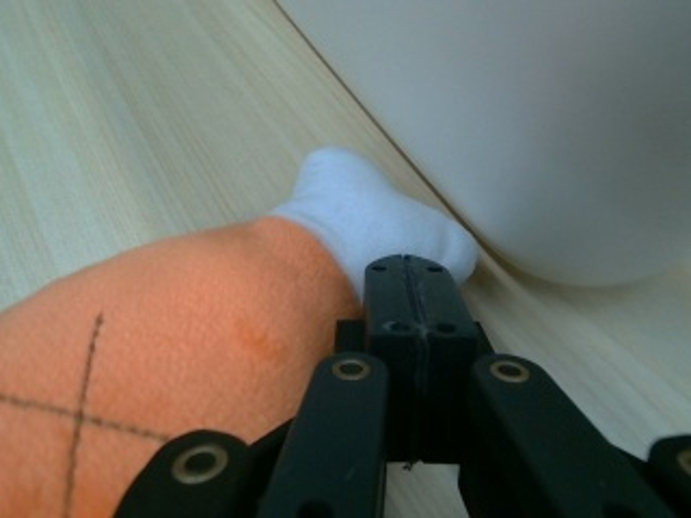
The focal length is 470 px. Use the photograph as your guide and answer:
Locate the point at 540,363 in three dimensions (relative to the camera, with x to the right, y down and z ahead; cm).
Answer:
(5.2, 2.8, 12.3)

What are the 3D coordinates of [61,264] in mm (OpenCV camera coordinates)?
(-84, 2, 141)

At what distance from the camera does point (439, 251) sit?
4.42 inches

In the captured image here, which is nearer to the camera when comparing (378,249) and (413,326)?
(413,326)

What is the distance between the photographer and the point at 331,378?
0.068 m

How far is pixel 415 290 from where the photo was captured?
0.087 m

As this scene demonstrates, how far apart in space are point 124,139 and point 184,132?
0.068ft

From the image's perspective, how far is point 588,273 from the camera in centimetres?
11.5

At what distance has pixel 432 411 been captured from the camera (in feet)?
0.247

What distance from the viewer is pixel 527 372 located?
0.226 ft

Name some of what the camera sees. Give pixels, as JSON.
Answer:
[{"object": "toy", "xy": [117, 357]}, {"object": "bin", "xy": [599, 119]}]

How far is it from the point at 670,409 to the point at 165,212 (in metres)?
0.152

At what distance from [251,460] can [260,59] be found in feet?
0.514

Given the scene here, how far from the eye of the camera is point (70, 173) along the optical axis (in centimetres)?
15.5

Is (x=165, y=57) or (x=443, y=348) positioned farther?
(x=165, y=57)

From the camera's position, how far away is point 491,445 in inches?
2.45

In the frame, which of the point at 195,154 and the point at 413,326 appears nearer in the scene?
the point at 413,326
